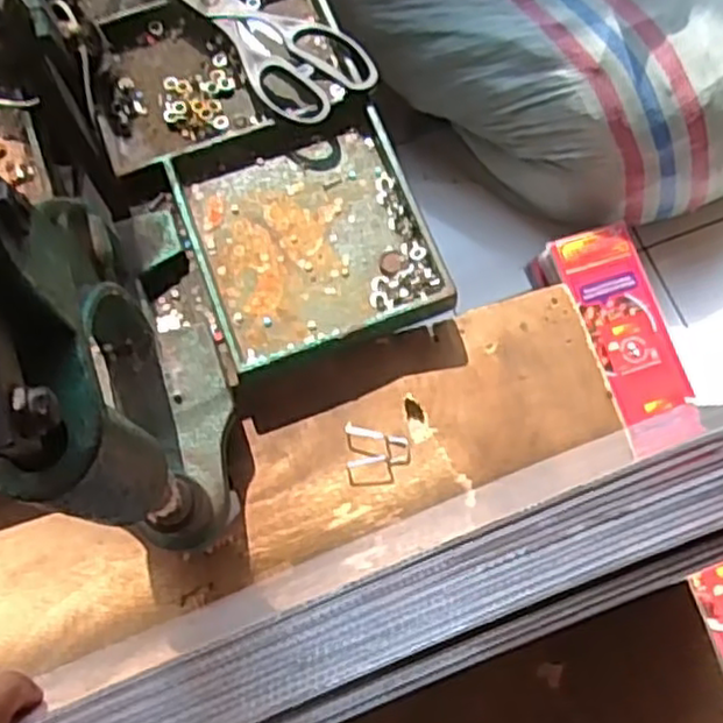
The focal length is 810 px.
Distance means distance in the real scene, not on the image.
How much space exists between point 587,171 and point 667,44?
19.7cm

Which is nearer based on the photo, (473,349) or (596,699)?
(596,699)

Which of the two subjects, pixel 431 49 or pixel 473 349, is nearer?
pixel 473 349

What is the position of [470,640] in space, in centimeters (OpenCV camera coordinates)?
(4.5, 11.4, 32.7)

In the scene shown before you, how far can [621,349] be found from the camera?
1113 millimetres

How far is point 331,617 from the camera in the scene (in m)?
0.33

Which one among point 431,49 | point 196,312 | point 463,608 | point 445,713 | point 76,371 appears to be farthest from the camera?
point 431,49

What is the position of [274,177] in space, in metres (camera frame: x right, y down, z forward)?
(-0.053, -0.113, 0.498)

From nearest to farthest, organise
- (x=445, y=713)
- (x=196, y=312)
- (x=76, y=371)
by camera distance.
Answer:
(x=76, y=371) → (x=445, y=713) → (x=196, y=312)

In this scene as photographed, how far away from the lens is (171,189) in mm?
490

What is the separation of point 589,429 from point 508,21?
0.80 metres

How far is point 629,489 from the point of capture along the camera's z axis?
344 mm

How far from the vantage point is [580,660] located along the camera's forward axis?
43.3 cm

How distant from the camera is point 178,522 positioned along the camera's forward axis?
38.9 cm

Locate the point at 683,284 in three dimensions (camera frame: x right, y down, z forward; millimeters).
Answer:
(513, -122, 1257)

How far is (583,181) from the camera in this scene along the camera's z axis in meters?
1.17

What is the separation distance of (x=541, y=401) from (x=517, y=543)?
0.15 metres

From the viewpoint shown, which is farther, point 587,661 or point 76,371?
point 587,661

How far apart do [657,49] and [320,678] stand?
38.73 inches

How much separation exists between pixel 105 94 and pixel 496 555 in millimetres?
370

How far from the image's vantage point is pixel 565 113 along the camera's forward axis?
1.10 metres

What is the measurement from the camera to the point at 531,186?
124.8 cm

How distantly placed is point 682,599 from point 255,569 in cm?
24.0
